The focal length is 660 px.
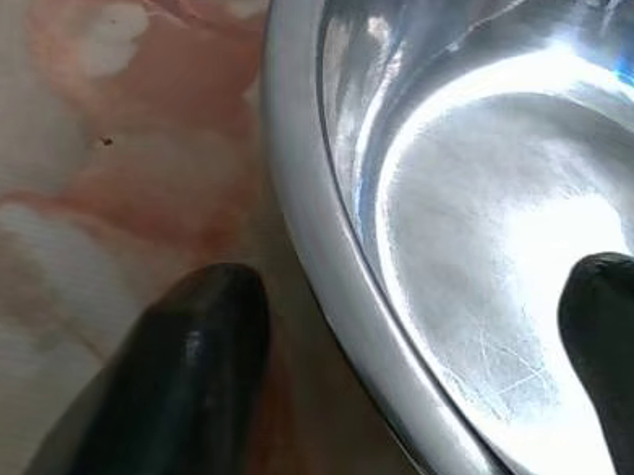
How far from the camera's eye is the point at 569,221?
157mm

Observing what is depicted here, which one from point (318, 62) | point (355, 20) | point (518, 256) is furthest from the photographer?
point (518, 256)

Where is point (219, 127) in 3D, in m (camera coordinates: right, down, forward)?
(-0.021, -0.024, 0.145)

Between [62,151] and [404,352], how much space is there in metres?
0.09

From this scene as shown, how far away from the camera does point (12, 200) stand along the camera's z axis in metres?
0.12

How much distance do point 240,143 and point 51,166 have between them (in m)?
0.04

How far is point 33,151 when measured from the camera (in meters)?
0.13

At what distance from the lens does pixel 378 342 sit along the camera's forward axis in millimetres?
77

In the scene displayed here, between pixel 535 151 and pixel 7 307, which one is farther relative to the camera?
pixel 535 151

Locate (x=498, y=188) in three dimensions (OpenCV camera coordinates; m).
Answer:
(0.043, -0.011, 0.152)

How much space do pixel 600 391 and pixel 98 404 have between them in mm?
66

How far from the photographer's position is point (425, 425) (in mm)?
74

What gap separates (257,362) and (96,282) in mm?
36

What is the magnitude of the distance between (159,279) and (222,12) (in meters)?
0.07

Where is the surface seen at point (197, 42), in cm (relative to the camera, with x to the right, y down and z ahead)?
(-2.8, -4.5, 15.5)

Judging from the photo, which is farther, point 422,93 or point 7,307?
point 422,93

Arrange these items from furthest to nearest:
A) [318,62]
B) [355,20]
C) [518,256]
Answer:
[518,256], [355,20], [318,62]

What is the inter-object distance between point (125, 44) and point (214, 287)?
3.13 inches

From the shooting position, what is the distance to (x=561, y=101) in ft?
0.56

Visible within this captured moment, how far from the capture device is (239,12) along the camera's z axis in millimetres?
165

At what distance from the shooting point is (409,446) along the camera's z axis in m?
0.07

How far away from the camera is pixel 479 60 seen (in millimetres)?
161
